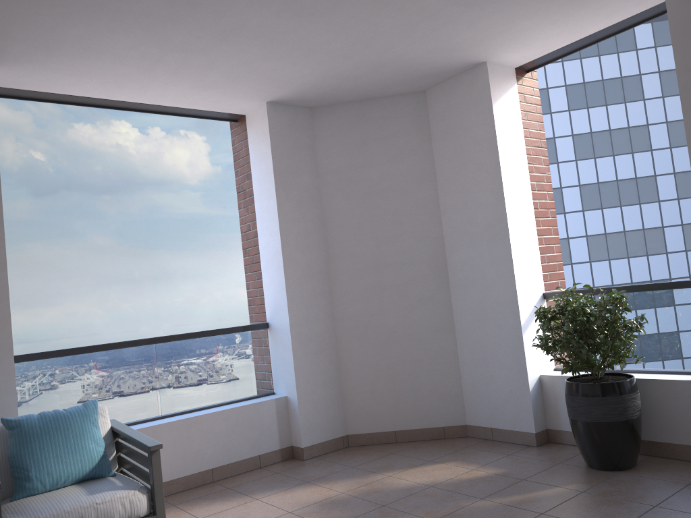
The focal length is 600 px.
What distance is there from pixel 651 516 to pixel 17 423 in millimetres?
3252

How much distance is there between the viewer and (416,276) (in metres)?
4.99

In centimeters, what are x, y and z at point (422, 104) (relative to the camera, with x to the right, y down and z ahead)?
(65, -130, 506)

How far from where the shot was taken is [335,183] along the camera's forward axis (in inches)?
201

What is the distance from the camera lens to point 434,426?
491 cm

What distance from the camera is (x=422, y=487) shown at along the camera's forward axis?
3.74 meters

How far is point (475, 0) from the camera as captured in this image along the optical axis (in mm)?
3551

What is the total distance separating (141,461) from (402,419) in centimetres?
231

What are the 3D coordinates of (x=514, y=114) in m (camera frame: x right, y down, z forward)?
(1.32, -1.13, 4.69)

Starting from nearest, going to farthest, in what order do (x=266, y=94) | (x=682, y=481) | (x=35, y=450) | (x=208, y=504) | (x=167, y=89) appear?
(x=35, y=450) → (x=682, y=481) → (x=208, y=504) → (x=167, y=89) → (x=266, y=94)

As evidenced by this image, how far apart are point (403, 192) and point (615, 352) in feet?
6.95

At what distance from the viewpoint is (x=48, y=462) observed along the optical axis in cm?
309

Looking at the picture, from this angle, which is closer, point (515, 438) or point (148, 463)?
point (148, 463)

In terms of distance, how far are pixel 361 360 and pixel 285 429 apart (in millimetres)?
831

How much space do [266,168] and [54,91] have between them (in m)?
1.63

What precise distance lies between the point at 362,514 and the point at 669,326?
2325mm

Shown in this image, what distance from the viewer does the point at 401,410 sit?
495cm

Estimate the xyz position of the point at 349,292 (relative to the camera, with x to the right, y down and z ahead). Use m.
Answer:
(0.04, 0.28, 5.05)

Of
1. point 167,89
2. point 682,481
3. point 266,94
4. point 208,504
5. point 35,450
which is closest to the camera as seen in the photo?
point 35,450

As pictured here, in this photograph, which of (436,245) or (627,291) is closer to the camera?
(627,291)

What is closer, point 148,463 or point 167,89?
point 148,463

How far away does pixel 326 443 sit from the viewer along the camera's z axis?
4.86 metres

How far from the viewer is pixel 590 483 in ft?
11.4
